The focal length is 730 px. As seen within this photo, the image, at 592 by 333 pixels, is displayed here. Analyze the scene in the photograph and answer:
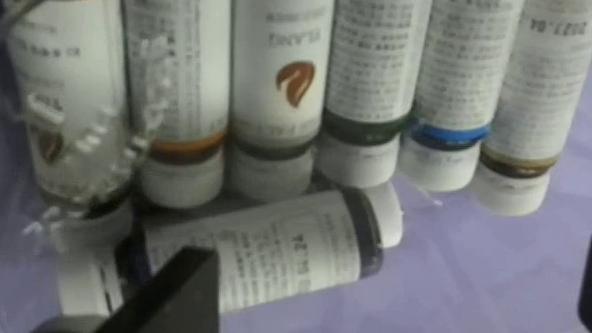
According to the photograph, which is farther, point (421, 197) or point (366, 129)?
point (421, 197)

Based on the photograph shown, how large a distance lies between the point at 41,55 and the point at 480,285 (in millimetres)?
185

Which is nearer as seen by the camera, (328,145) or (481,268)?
(328,145)

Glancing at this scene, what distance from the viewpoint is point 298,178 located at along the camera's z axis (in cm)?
19.3

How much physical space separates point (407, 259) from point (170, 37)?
0.432 feet

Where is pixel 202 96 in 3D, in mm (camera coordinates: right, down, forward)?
(-22, -16, 169)

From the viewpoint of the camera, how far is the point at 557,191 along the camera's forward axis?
0.256m

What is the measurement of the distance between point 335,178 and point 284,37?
0.049m

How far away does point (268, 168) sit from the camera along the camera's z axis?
0.618 ft

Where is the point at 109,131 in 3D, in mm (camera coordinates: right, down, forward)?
(-44, -8, 170)

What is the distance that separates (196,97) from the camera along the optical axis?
0.554ft

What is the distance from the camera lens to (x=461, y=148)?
0.661ft

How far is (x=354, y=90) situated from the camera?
0.594 feet

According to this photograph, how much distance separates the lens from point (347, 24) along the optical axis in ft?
0.563

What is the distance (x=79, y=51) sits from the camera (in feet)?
0.506

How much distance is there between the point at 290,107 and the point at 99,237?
58 millimetres

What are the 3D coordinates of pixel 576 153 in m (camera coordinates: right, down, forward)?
(0.092, -0.004, 0.248)

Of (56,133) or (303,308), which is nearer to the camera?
(56,133)

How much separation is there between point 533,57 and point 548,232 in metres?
0.097

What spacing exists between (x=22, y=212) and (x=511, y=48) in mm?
136

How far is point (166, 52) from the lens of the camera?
0.161 meters
